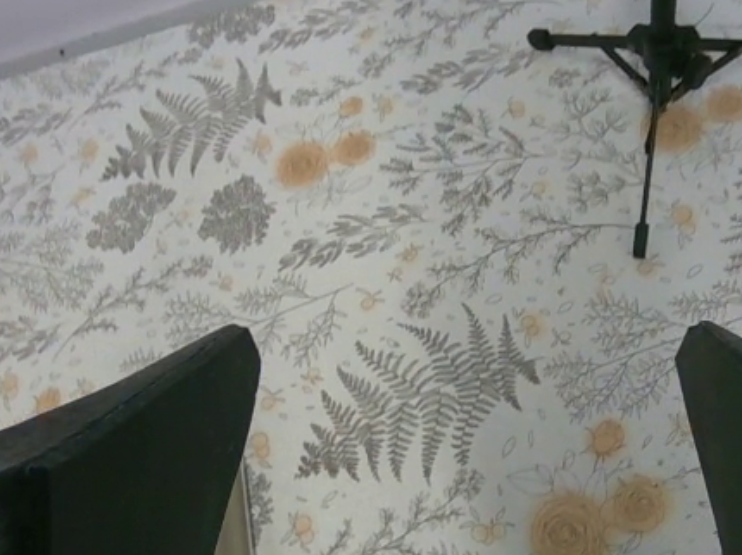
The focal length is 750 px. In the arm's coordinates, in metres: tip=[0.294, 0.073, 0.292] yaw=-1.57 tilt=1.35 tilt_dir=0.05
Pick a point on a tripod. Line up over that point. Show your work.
Tripod: pixel (665, 43)
Going straight down, the gripper lands at: (591, 518)
Gap right in the picture ≈ 0.069 m
Gap up in the picture ≈ 0.256 m
Picture right, in the arm's axes = (cos(yaw), sin(yaw)) = (cos(-1.57), sin(-1.57)) = (0.001, -1.000)
Picture up, in the arm's axes = (-sin(yaw), cos(yaw)) = (1.000, 0.001)
Move = gap right · picture right + gap up · picture up = 0.069 · (0.001, -1.000) + 0.256 · (1.000, 0.001) = (0.256, -0.069) m
New position = tip + move = (0.294, 0.073) + (0.256, -0.069) = (0.550, 0.004) m
Distance to move = √(0.256² + (-0.069)²) = 0.265 m
Lined up already (within 0.02 m)? 0.265 ≥ 0.02, so no
